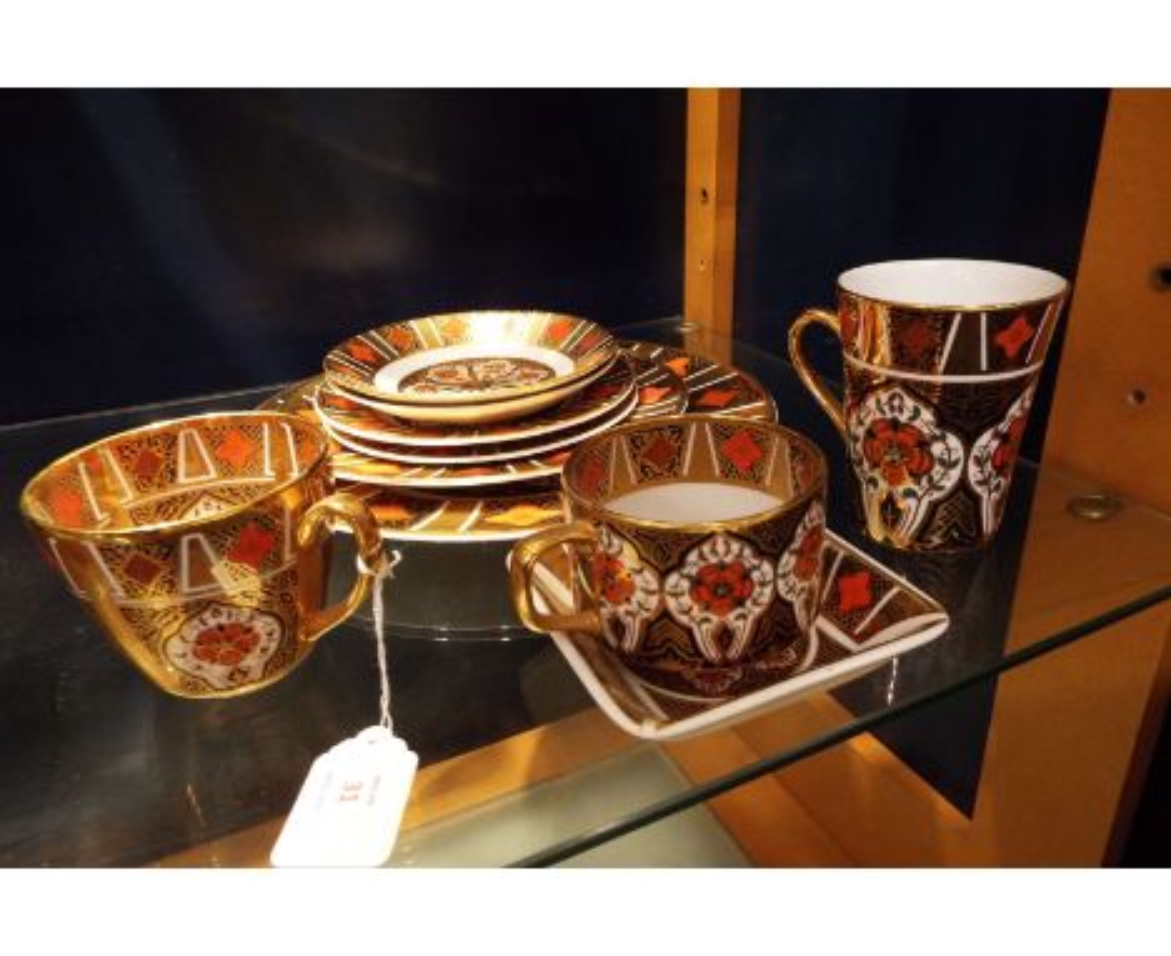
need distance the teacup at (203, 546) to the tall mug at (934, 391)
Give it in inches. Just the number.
8.9

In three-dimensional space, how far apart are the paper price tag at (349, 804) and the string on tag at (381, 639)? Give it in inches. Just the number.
3.0

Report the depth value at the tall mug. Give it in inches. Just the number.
18.3

